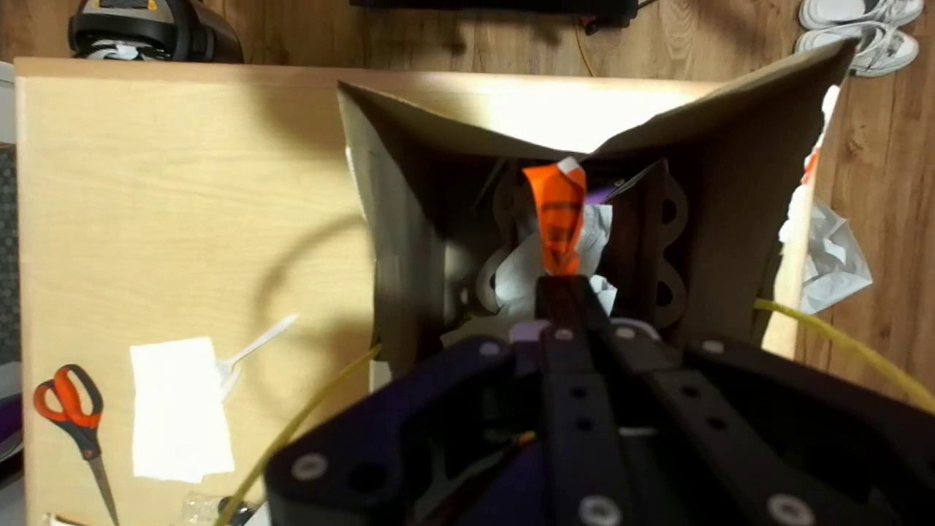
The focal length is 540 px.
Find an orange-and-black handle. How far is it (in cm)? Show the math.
Location: (79, 422)
Opposite edges: (61, 427), (99, 390)
Apparent size = sqrt((99 - 61)^2 + (427 - 390)^2) = 53 px
Physical size: about 6.8 cm
Depth = focal length * physical size / apparent size = 540 * 6.8 / 53 = 69.3 cm
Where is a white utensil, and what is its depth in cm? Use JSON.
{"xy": [229, 373], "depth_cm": 64.0}
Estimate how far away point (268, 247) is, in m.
0.618
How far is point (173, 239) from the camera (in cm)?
62.8
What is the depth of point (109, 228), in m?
0.633
